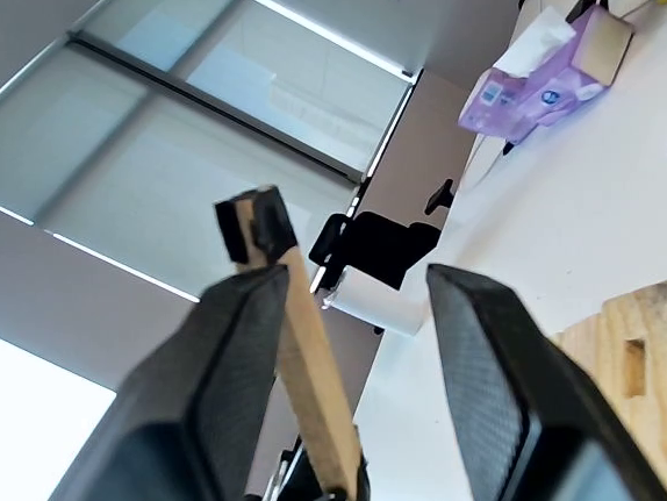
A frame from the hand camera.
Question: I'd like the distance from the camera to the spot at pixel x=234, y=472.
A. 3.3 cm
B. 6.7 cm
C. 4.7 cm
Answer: B

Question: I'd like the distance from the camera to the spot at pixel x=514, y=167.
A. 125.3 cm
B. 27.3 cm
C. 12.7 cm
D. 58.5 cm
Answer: D

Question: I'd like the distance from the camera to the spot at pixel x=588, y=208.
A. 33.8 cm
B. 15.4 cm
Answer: A

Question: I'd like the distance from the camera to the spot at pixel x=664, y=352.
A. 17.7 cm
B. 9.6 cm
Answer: A

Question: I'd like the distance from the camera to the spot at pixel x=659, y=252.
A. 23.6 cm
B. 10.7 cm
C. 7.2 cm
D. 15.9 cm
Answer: A

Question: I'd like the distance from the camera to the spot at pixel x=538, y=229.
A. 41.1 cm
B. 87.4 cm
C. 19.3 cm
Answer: A

